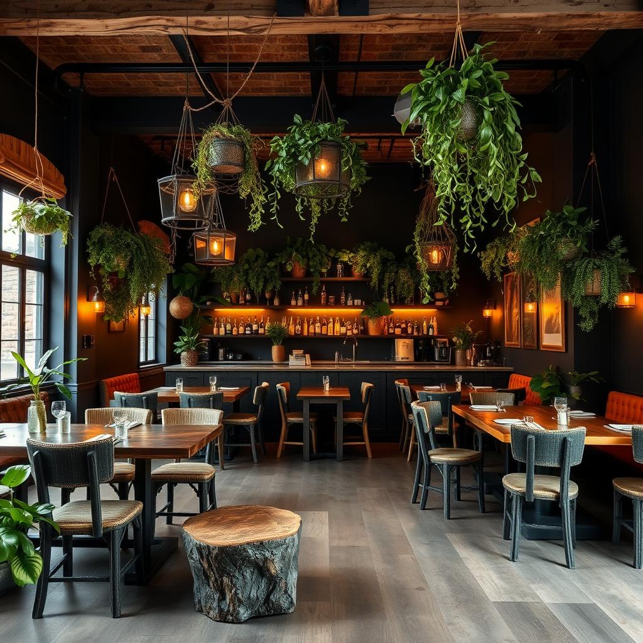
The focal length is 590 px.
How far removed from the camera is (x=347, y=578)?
362cm

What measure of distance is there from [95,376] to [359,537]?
4.26m

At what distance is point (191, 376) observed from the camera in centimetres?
855

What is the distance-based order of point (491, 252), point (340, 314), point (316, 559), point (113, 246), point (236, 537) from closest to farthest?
1. point (236, 537)
2. point (316, 559)
3. point (113, 246)
4. point (491, 252)
5. point (340, 314)

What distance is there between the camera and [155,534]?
14.6 feet

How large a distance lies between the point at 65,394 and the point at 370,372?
13.4ft

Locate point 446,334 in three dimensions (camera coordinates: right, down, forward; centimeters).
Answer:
(211, 22, 986)

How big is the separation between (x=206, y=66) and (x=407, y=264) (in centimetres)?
449

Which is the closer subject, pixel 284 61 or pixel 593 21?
pixel 593 21

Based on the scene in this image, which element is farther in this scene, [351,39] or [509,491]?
[351,39]

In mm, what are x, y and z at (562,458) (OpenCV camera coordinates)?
(1594, 901, 3861)

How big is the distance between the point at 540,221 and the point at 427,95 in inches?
166

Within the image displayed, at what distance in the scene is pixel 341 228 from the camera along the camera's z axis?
998 centimetres

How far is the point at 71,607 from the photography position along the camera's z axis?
3.26 meters

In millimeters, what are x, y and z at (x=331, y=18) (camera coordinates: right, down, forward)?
(77, -2266, 4375)

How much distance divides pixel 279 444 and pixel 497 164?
18.9ft

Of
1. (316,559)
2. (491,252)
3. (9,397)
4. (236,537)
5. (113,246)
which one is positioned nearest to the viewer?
(236,537)

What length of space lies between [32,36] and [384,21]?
3613 mm

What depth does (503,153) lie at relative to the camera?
9.07 feet

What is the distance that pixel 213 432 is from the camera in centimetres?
417

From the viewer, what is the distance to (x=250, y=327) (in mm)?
9938

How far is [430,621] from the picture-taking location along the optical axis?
10.0ft

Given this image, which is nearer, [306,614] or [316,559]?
[306,614]
